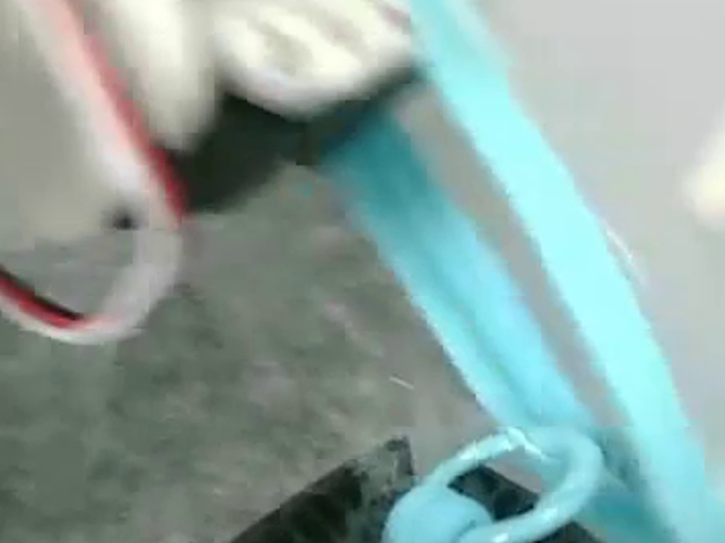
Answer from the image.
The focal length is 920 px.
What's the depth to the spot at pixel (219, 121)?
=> 11.7 centimeters
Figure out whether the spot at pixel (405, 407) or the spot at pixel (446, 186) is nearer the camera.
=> The spot at pixel (446, 186)
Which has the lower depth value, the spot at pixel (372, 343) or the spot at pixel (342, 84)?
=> The spot at pixel (342, 84)
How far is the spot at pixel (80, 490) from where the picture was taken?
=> 24.0 centimeters
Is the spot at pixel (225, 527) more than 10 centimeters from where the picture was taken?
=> Yes
